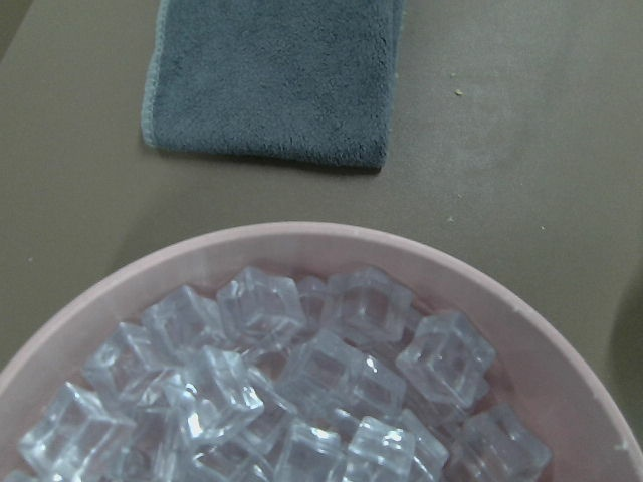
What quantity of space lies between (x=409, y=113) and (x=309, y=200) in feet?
0.231

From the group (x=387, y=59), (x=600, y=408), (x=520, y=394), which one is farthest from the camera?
(x=387, y=59)

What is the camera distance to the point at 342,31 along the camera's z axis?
0.240 meters

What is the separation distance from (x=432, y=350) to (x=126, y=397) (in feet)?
0.342

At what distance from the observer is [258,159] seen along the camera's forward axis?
241 millimetres

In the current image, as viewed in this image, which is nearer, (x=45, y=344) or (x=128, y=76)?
(x=45, y=344)

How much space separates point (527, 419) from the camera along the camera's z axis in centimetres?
15.9

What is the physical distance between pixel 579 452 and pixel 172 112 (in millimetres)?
218

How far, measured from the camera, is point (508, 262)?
0.768 feet

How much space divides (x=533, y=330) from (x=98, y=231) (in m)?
0.203

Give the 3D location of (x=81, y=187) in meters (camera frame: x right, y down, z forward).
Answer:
(-0.123, -0.027, 0.238)

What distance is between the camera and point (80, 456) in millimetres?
151

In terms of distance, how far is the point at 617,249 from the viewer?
0.235 metres

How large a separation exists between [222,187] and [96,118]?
0.076 metres

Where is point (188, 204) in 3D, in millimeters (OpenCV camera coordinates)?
(-68, -18, 237)

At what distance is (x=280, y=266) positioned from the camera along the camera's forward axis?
159mm

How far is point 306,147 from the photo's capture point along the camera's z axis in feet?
0.749

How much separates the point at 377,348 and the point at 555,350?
0.058 m

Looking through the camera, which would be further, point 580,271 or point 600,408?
point 580,271

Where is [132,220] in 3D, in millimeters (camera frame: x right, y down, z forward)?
(-97, -10, 235)

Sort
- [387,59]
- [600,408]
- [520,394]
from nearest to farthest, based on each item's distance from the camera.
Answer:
[600,408], [520,394], [387,59]

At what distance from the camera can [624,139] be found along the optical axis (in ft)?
0.804

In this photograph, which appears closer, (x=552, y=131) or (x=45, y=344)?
(x=45, y=344)
